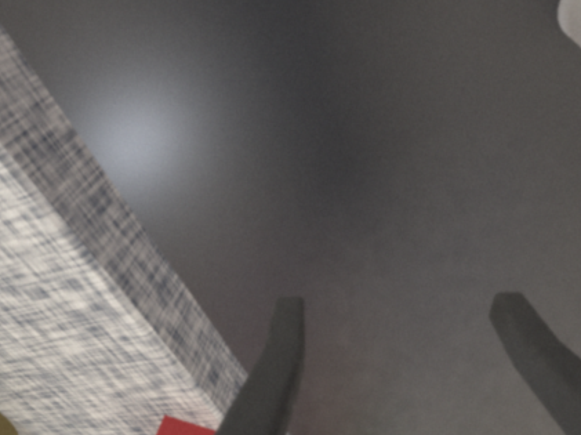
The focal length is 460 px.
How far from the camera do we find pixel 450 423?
47.61 inches

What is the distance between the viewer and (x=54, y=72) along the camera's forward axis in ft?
2.688

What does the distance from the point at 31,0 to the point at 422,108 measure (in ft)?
2.082

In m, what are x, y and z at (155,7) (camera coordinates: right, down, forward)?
(-0.202, -0.314, 0.727)

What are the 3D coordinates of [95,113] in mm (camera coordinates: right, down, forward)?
(-346, -182, 851)

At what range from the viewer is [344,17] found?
68.4 centimetres

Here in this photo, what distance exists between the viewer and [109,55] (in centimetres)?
78.4

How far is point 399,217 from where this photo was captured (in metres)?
0.860

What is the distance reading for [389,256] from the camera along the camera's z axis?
0.916m

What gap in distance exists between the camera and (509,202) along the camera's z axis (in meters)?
0.800

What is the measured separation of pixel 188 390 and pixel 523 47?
0.690 meters

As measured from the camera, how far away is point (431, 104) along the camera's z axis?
0.730m

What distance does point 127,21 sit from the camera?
2.451 feet

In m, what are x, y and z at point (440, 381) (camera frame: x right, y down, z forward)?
(0.385, 0.420, 1.114)

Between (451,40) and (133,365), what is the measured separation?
66.3cm
